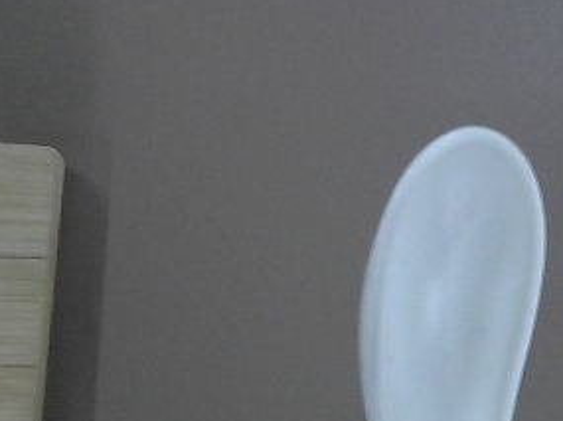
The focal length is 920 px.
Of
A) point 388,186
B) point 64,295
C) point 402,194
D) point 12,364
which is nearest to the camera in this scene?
point 402,194

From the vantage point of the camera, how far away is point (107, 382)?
28.6cm

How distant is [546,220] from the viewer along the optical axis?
315 mm

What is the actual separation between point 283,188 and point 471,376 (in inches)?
5.97

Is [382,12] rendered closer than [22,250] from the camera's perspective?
No

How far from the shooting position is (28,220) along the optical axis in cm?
27.7

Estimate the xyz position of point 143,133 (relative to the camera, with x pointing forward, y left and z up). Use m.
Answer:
(0.302, 0.043, 0.024)

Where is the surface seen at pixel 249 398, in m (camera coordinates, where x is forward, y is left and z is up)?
(0.291, 0.010, -0.059)

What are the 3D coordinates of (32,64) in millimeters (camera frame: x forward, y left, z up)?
(301, 77, 46)

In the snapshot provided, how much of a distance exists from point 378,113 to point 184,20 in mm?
71

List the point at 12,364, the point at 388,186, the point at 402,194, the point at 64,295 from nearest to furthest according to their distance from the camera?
the point at 402,194, the point at 12,364, the point at 64,295, the point at 388,186

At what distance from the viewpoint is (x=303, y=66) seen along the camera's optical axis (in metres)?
0.31

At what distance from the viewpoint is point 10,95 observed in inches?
11.76

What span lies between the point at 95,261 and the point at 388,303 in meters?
0.15

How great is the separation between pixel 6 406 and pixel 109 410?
3.1cm

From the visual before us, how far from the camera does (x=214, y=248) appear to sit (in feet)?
0.98

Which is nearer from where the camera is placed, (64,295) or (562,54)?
(64,295)

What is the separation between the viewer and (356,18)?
0.32 m

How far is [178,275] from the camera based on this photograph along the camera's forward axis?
29.5cm

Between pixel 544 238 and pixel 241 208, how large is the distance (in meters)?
0.10

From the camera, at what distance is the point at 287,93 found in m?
0.31

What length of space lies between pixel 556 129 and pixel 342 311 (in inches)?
4.03

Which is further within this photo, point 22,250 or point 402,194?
point 22,250
